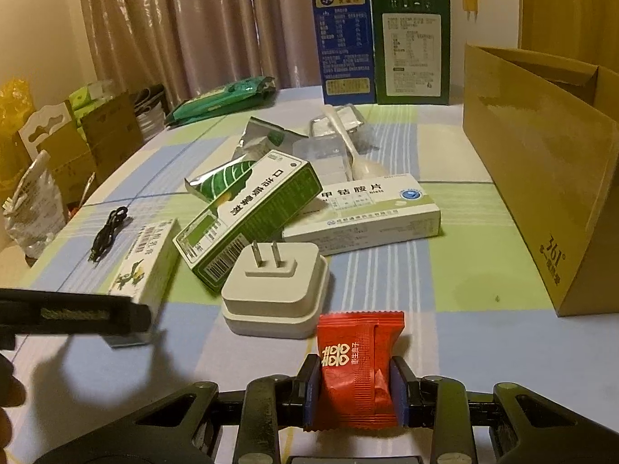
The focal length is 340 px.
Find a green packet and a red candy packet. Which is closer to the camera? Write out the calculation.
Green packet: at (219, 100), depth ≈ 55.1 cm
Red candy packet: at (358, 368), depth ≈ 13.1 cm
Compare the depths: 13.1 < 55.1
Closer to the camera: red candy packet
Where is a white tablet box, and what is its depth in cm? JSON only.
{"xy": [365, 216], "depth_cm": 24.9}
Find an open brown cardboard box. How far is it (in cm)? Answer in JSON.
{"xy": [582, 187], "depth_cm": 15.1}
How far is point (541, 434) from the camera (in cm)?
6.1
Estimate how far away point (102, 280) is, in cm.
26.2
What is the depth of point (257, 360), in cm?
19.3
